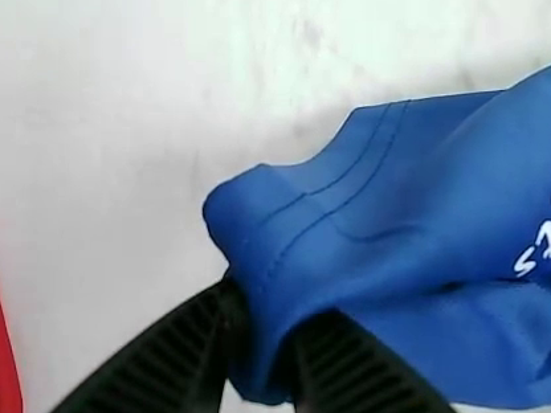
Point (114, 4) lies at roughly 26.7 cm from the camera.
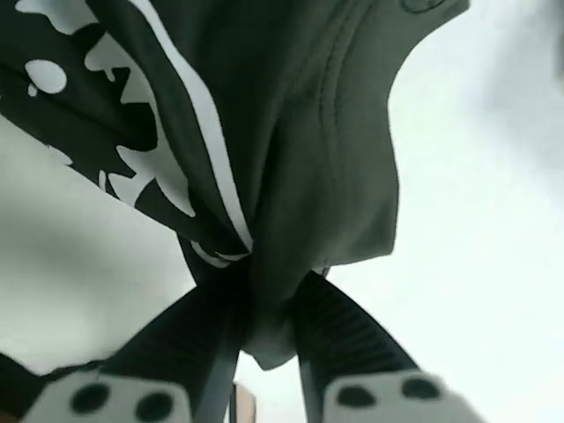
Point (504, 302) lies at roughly 21.5 cm from the camera.
